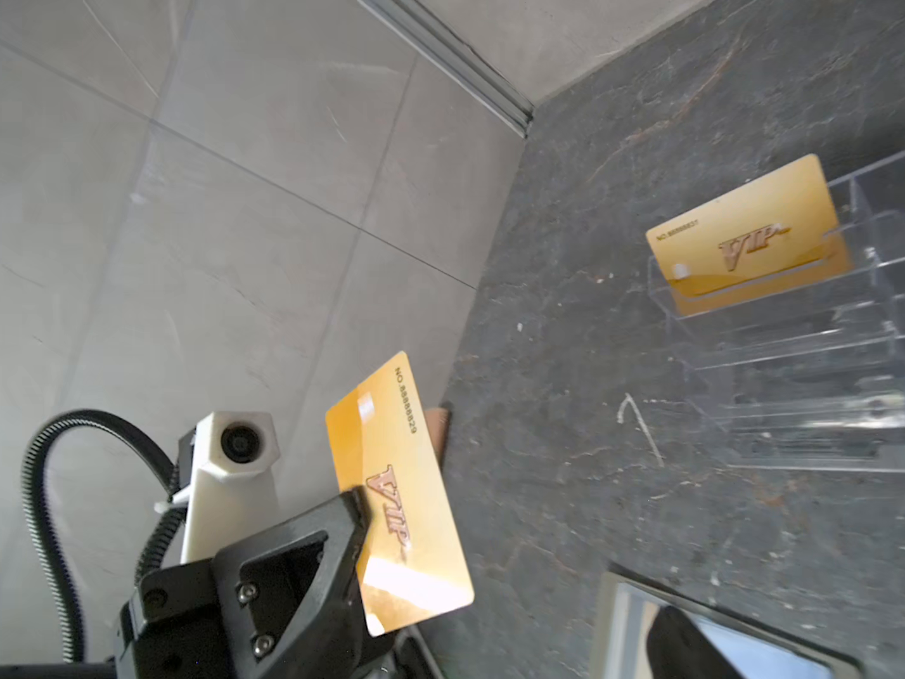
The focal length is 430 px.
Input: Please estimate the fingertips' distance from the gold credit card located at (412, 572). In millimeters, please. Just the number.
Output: 63
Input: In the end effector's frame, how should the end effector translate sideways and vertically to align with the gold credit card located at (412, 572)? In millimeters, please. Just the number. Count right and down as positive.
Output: -34, 33
